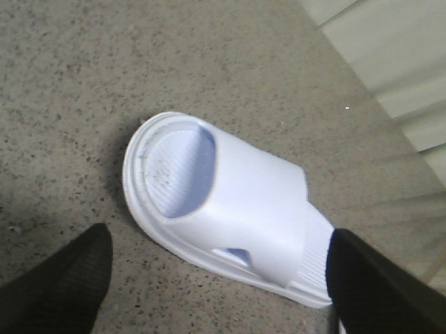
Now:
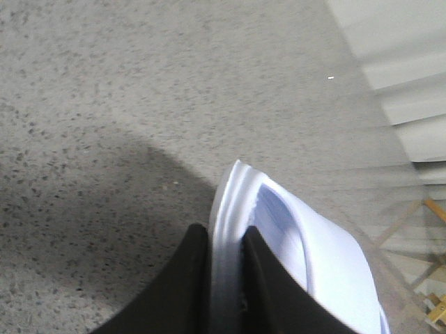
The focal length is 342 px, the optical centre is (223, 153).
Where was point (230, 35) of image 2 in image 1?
[247, 74]
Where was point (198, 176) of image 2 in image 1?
hidden
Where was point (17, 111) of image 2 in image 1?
[75, 143]
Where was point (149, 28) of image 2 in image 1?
[177, 72]
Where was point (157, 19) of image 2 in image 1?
[183, 65]
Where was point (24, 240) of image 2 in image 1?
hidden
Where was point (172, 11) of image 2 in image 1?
[195, 57]
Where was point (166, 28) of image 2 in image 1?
[191, 71]
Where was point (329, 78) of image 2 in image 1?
[345, 108]
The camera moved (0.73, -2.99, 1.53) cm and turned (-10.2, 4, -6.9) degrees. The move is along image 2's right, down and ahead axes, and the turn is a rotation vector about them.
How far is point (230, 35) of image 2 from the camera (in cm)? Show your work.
Same point in image 1: (247, 74)
Lens distortion: small
Corrected for the turn = (247, 74) rotated by (10.2, -4, 6.9) degrees = (237, 9)
Parallax in y = 9 - 35 = -26 px
Pixels from centre = 9 - 153 = -144 px
Depth = (focal length * move down - pixels from centre * move ahead) / parallax = (342 * (-2.99) - (-144) * 1.53) / (-26) = (-1022.58 - (-220.32)) / (-26) = -802.26 / (-26) = 30.9 cm
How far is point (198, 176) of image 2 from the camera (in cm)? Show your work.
Same point in image 1: hidden, so can't triangulate
Depth: about 26.3 cm
